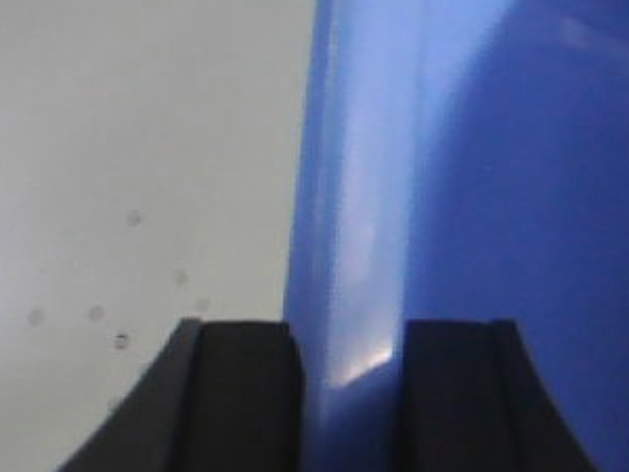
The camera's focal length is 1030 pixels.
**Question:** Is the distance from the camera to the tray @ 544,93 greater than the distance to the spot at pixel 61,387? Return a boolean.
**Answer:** False

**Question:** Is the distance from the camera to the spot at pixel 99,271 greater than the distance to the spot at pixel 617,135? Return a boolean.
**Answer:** True

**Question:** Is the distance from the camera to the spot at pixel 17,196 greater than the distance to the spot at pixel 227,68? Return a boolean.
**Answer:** False

